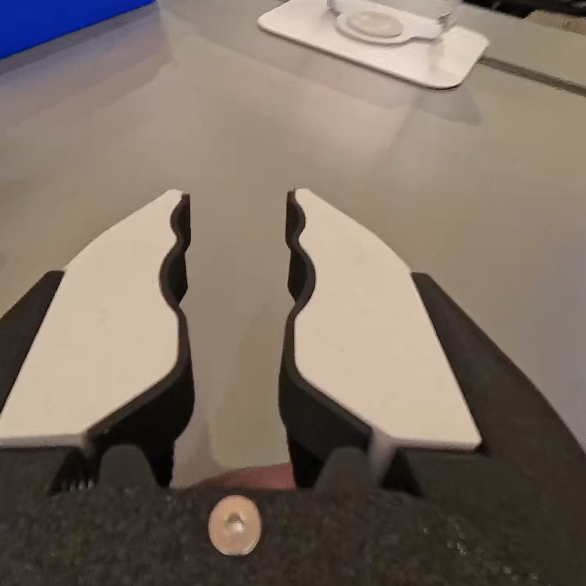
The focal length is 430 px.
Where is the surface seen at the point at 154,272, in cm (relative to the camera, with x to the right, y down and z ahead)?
(-3.0, -0.5, 9.0)

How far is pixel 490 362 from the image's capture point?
0.266 feet

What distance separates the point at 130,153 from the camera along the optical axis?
28.2 centimetres

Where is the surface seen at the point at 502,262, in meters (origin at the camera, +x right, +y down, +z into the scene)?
(0.124, -0.022, 0.279)

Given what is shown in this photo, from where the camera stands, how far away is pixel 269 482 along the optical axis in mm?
184

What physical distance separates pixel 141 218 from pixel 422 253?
0.203 m

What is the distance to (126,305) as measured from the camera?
8.2cm

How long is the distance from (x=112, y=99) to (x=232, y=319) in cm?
22.6

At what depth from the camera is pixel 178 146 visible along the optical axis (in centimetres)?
29.4

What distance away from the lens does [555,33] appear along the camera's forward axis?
0.528 meters

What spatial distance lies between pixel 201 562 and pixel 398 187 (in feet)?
0.946

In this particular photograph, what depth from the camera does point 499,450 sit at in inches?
2.73

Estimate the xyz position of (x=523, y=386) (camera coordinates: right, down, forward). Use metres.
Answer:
(0.036, 0.014, 0.078)

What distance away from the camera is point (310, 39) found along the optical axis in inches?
16.69

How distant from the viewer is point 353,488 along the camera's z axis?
62 millimetres
